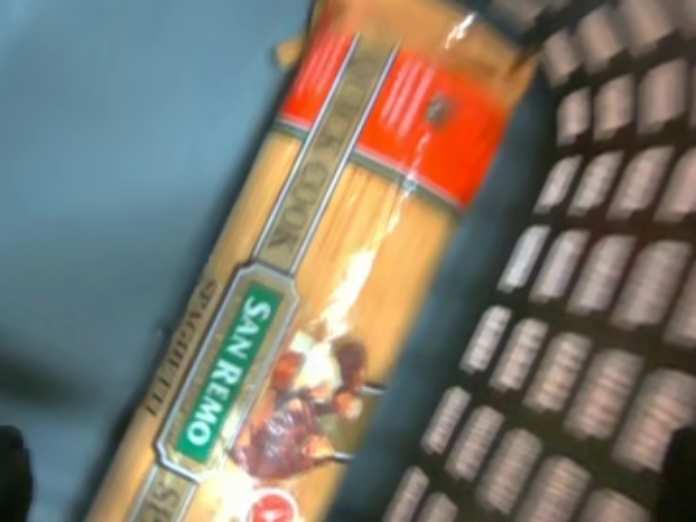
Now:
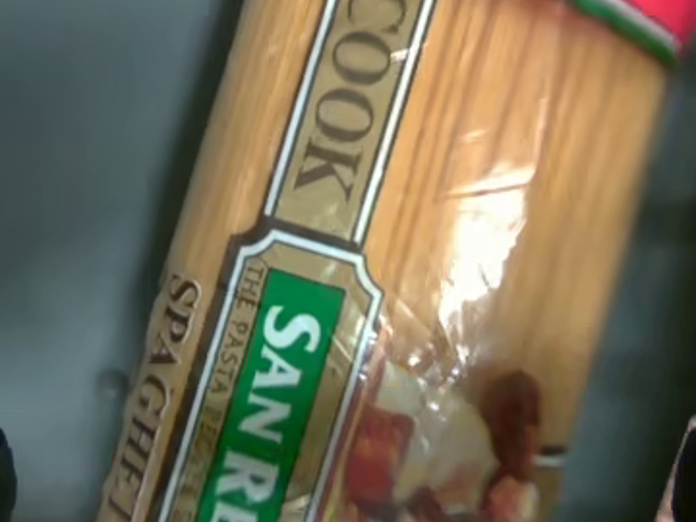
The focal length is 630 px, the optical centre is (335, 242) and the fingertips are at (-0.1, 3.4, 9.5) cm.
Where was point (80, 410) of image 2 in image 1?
[142, 341]
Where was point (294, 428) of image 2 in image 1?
[251, 352]
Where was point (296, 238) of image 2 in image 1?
[266, 268]
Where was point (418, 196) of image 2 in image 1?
[323, 257]
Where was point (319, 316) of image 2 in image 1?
[271, 304]
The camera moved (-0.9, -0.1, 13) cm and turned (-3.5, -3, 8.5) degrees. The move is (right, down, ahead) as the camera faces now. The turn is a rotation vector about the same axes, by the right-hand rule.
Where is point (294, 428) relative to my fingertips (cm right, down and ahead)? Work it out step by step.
Same point in image 1: (251, 352)
Lens distortion: small
With the camera's turn undone = (251, 352) rotated by (3.5, 3, -8.5) degrees = (299, 321)
Disparity in y = 321 - 428 = -107 px
Pixels from centre = 321 - 242 = 79 px
Depth = (focal length * move down - pixels from centre * move ahead) / disparity = (630 * (-0.1) - 79 * 13) / (-107) = (-63 - 1027) / (-107) = -1090 / (-107) = 10.2 cm
Right of the camera = (x - centre x) * depth / focal length = (294 - 335) * 10.2 / 630 = -0.7 cm
Down from the camera = (y - centre y) * depth / focal length = (428 - 242) * 10.2 / 630 = 3.0 cm
Offset = (right, down, depth) - fingertips = (-0.7, 3.0, 10.2) - (-0.1, 3.4, 9.5) = (-0.6, -0.4, 0.7) cm
Between the fingers? maybe
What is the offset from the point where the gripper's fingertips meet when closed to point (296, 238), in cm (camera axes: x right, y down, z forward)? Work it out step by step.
Same point in image 1: (266, 268)
Lens distortion: small
With the camera's turn undone = (266, 268) rotated by (3.5, 3, -8.5) degrees = (301, 237)
Disparity in x = 301 - 296 = 5 px, too small to triangulate
Depth ≈ 9.4 cm
Right of the camera = (x - centre x) * depth / focal length = (296 - 335) * 9.4 / 630 = -0.6 cm
Down from the camera = (y - centre y) * depth / focal length = (238 - 242) * 9.4 / 630 = -0.1 cm
Offset = (right, down, depth) - fingertips = (-0.6, -0.1, 9.4) - (-0.1, 3.4, 9.5) = (-0.5, -3.5, -0.1) cm
Between the fingers? no
